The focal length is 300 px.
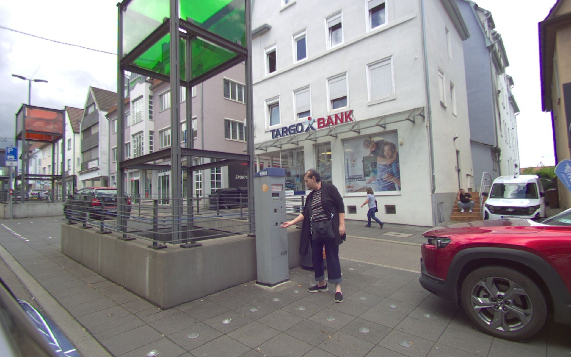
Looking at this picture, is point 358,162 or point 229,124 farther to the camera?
point 229,124

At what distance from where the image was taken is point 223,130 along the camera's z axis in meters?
21.7

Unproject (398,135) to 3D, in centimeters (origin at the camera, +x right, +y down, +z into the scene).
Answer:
(462, -161, 1165)

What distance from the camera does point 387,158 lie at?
12.0m

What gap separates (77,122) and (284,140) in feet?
135

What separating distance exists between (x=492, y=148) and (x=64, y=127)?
24.3 metres

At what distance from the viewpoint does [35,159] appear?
61.6 m

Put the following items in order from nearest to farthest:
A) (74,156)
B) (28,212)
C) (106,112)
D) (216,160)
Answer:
(216,160)
(28,212)
(106,112)
(74,156)

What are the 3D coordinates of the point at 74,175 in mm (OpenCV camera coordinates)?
(-28596, -276, 41091)

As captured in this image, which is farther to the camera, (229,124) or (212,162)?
(229,124)

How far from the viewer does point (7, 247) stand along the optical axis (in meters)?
6.99

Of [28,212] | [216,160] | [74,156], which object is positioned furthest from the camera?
[74,156]

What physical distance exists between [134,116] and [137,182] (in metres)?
7.24

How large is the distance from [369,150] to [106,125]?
109 feet

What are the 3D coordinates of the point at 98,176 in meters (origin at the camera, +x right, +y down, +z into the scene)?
(-21.07, -0.11, 34.26)

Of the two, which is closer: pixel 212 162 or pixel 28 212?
pixel 212 162

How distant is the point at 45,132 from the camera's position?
51.6 feet

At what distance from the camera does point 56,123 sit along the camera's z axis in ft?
52.8

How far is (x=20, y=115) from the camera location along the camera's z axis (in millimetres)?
16012

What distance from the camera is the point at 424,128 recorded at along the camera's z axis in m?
10.9

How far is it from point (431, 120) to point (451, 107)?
4536mm

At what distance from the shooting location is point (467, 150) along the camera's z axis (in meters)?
16.7

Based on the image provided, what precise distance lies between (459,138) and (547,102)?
620 cm
